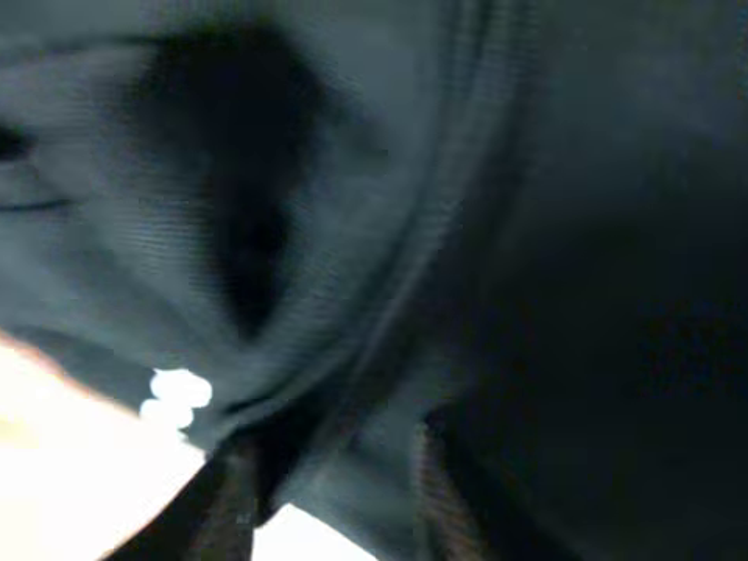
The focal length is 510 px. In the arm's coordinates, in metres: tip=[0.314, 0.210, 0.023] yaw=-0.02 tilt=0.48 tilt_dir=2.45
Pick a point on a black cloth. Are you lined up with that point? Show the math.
Black cloth: at (454, 215)
Going straight down, the gripper lands at: (370, 418)
Offset right in the picture ≈ 0.018 m
Offset up in the picture ≈ 0.046 m
Picture right, in the arm's axes = (cos(yaw), sin(yaw)) = (cos(-0.02), sin(-0.02)) = (1.000, -0.020)
Picture up, in the arm's axes = (-sin(yaw), cos(yaw)) = (0.020, 1.000)
Move = offset right × picture right + offset up × picture up = 0.018 × (1.000, -0.020) + 0.046 × (0.020, 1.000) = (0.019, 0.046) m
Target = tip + move = (0.314, 0.210) + (0.019, 0.046) = (0.333, 0.256) m
Length of the move = √(0.019² + 0.046²) = 0.050 m
Lined up (within 0.02 m)? 0.050 ≥ 0.02, so no
